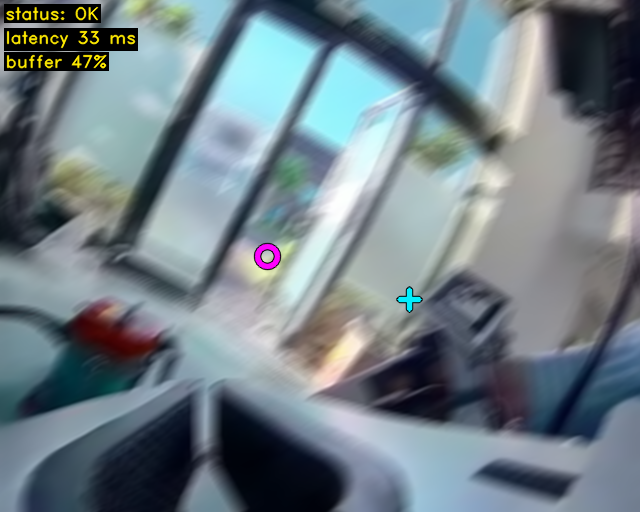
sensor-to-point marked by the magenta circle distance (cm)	293
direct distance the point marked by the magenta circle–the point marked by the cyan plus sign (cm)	142
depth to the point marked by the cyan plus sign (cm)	297
